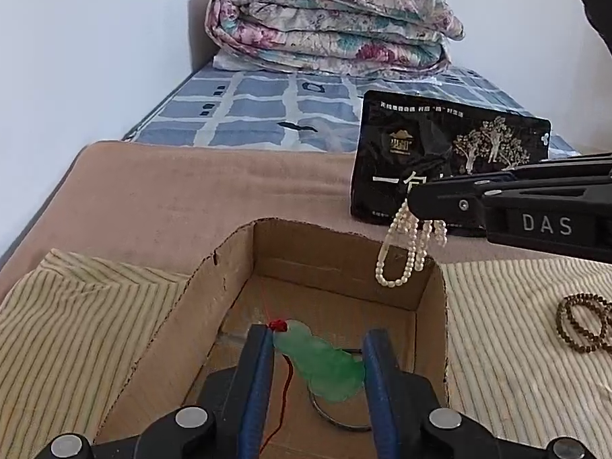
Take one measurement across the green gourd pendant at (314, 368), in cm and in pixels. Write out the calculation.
Physical span ≈ 1.4 cm
Opposite edges: (306, 383), (330, 342)
Span in the image = √((330 - 306)² + (383 - 342)²) = 48 px
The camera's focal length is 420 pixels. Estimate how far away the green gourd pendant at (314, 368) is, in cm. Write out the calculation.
Distance from the camera = focal length × physical span / span in the image = 420 × 1.4 / 48 = 12.2 cm
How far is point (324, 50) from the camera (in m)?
1.091
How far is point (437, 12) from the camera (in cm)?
100.4
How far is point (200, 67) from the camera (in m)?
1.190
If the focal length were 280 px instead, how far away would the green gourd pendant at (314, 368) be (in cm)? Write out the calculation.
Distance from the camera = focal length × physical span / span in the image = 280 × 1.4 / 48 = 8.2 cm
